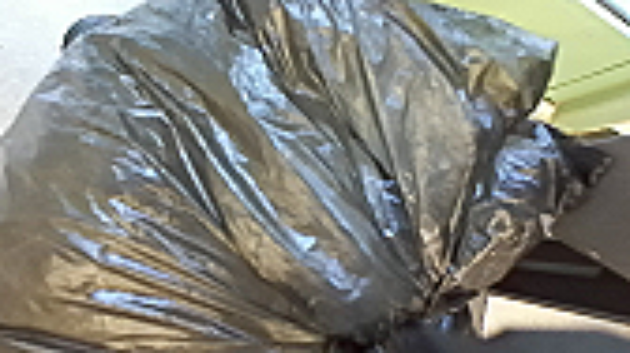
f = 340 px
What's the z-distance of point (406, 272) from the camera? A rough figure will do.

~0.12 m

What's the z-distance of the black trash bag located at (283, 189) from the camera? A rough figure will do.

~0.13 m

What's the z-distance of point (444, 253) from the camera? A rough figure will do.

~0.12 m

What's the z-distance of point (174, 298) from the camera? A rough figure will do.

~0.12 m

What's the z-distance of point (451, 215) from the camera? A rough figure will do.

~0.12 m

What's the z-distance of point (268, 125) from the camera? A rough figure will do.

~0.13 m

